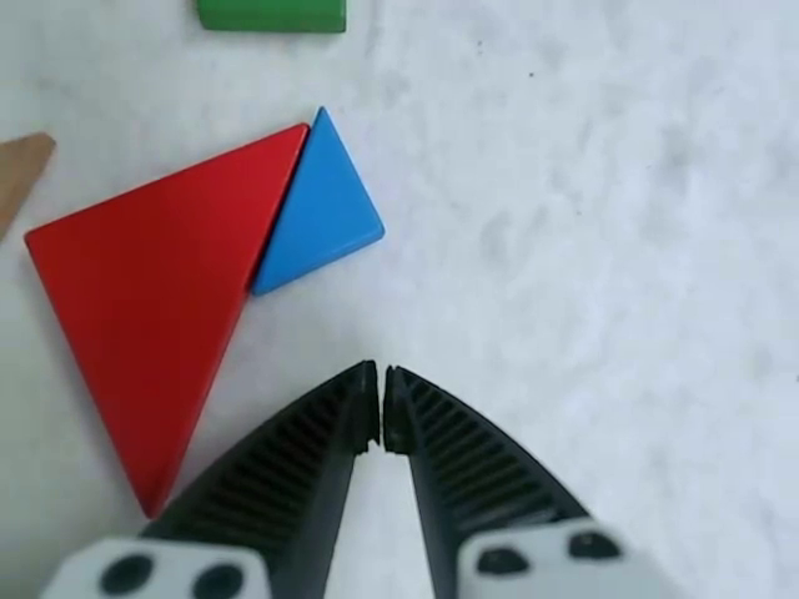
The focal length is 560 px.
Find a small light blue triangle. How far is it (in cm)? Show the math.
Position in the image: (321, 210)
Endpoints: (284, 200), (381, 236)
Size in pixels = √((381 - 284)² + (236 - 200)²) = 103 px
Real size ≈ 3.3 cm
Depth = focal length · real size / size in pixels = 560 · 3.3 / 103 = 17.9 cm
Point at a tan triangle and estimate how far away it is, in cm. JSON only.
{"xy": [15, 175], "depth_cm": 17.3}
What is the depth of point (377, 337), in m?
0.193
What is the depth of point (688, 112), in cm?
21.1
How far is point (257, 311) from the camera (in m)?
0.189
